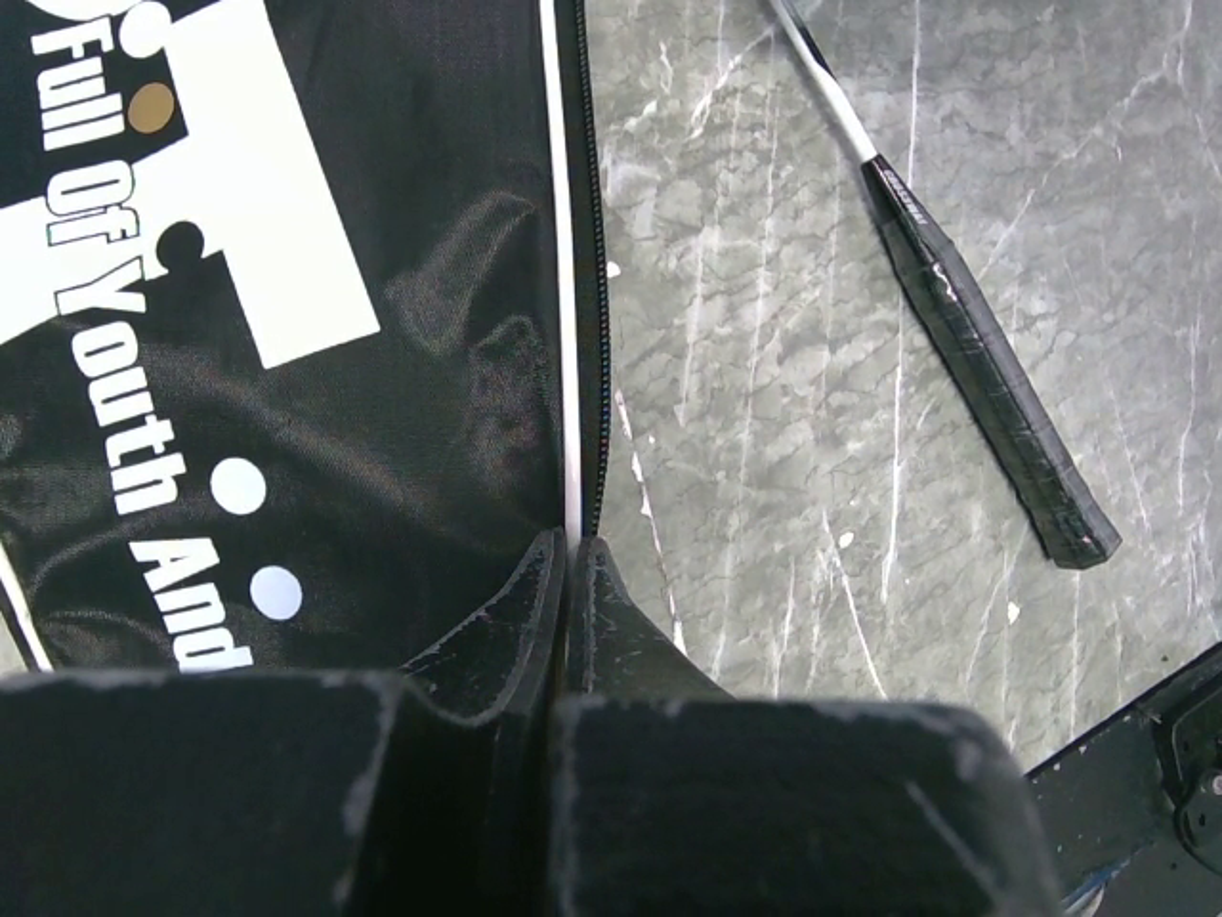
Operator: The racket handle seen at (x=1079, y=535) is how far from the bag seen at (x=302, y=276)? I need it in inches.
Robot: 13.2
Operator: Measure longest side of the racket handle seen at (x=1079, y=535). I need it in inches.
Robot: 8.2
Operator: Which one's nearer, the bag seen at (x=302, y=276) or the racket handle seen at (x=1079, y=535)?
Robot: bag
